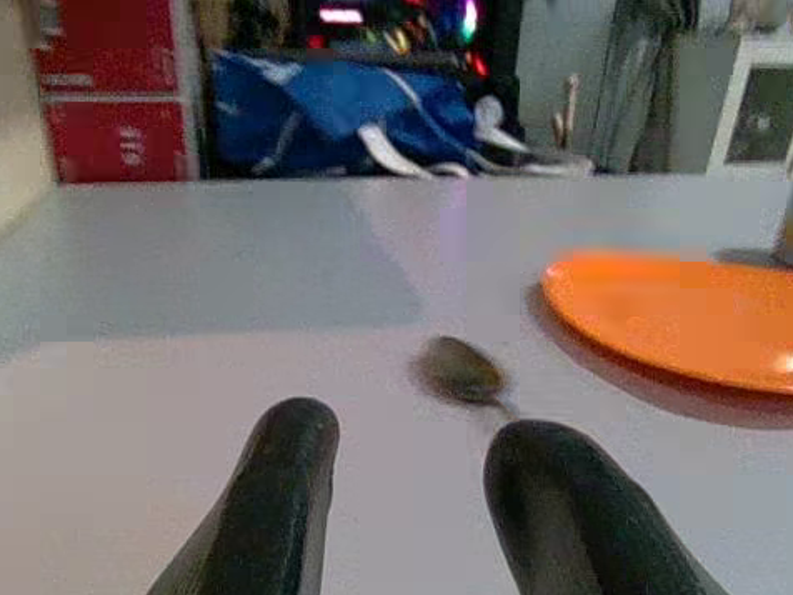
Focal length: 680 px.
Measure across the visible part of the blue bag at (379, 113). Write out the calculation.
Actual size ≈ 35.0 cm
Endpoints: (215, 113), (470, 113)
Size in pixels = 470 − 215 = 255 px
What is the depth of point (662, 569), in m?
0.064
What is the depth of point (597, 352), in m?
0.402
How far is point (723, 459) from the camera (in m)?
0.311
